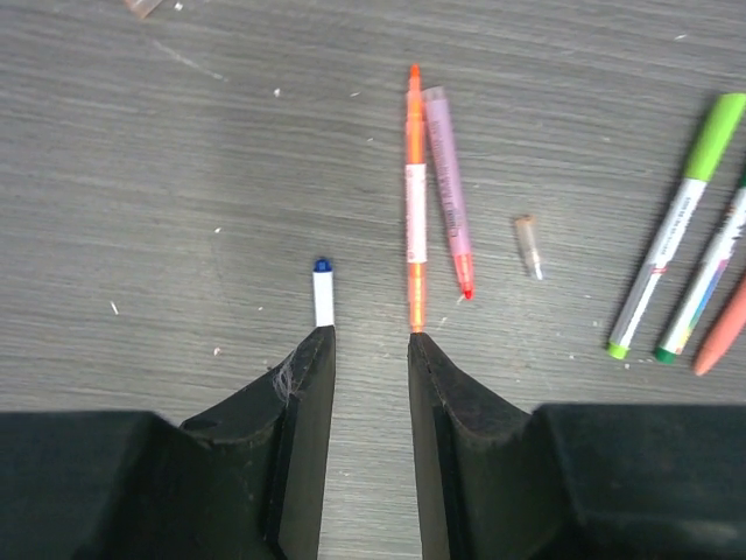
Q: Treated as a south-up map, would the small green pen cap at (x=664, y=356) lie to the north of the orange-red pen at (x=415, y=121)?
A: yes
Q: With x increasing to the right across the image, is the x-coordinate of the orange-red pen at (x=415, y=121) less than that of the lime-green cap at (x=720, y=123)?
A: yes
Q: Suppose a pointer is wrongly resting on the lime-green cap at (x=720, y=123) instead of the orange-red pen at (x=415, y=121). To fix it, should it slide left or right in the picture?
A: left
Q: If a tape measure were stretched from the small green pen cap at (x=664, y=356) to the translucent pink pen at (x=436, y=104), which way would it unroll in the image, right or left?
A: left
Q: Cutting the photo along a vertical line between the small green pen cap at (x=664, y=356) and the translucent pink pen at (x=436, y=104), which half, right or left, would the small green pen cap at (x=664, y=356) end up in?
A: right
